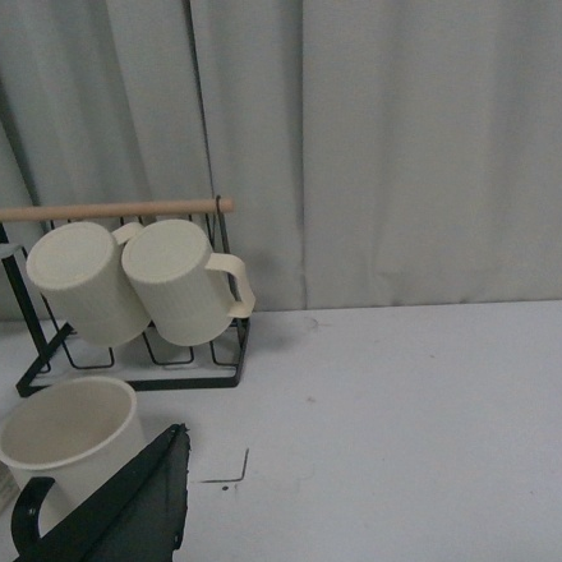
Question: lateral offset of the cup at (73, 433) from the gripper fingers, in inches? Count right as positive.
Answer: -8.5

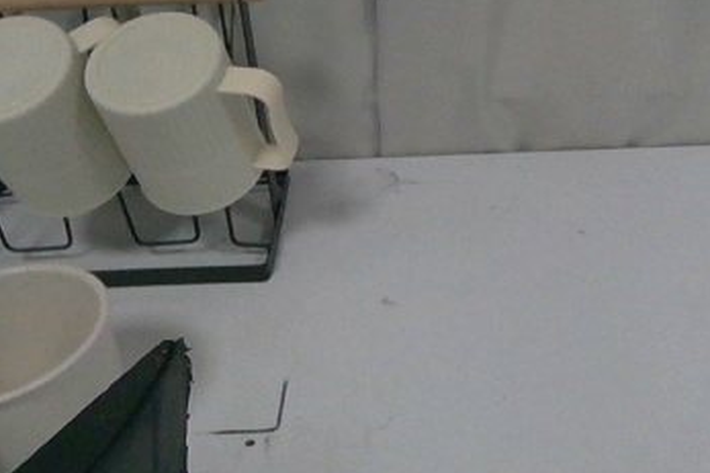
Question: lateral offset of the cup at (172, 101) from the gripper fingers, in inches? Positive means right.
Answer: -5.4

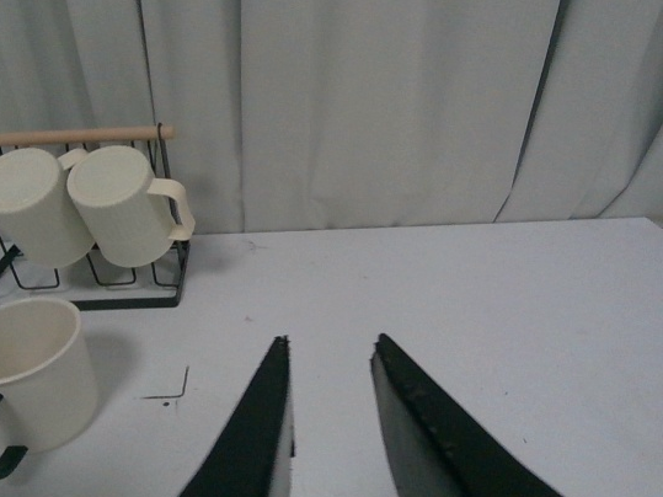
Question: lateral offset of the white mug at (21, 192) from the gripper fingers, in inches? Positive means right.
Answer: -8.8

